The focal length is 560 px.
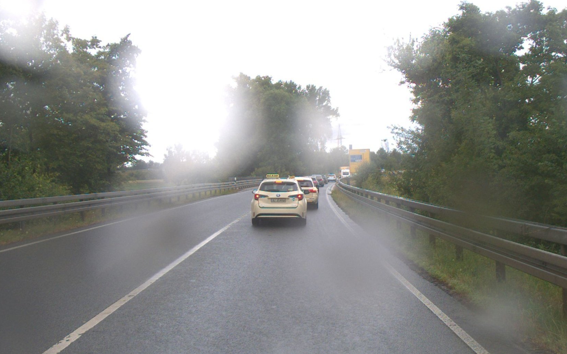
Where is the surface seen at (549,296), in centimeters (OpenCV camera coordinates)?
(345, 148, 711)

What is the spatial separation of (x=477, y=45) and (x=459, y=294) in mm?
12478

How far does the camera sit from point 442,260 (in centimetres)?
951

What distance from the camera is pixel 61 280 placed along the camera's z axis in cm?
816

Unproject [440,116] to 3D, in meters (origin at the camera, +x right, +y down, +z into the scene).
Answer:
(6.51, -2.41, 22.90)

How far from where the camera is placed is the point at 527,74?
54.0 feet

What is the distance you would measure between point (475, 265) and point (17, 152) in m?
18.5

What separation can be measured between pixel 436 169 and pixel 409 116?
33.8 ft

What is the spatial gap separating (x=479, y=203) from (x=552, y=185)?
9.81ft

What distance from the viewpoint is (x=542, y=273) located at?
5.97 metres

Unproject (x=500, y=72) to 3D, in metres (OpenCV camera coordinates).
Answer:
(7.40, -3.39, 18.70)

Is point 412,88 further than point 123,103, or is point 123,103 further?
point 123,103

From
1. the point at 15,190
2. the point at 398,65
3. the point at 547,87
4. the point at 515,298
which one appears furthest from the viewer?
the point at 398,65

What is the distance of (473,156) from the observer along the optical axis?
1712 centimetres

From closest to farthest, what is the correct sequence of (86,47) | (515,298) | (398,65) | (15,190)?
(515,298)
(15,190)
(398,65)
(86,47)

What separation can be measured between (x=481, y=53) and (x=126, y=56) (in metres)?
19.5

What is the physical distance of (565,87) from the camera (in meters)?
14.8

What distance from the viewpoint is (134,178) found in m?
32.2

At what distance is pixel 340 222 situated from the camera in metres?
19.0

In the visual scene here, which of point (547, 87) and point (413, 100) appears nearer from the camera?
point (547, 87)

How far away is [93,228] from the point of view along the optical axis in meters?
16.6

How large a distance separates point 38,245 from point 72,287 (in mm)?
5352
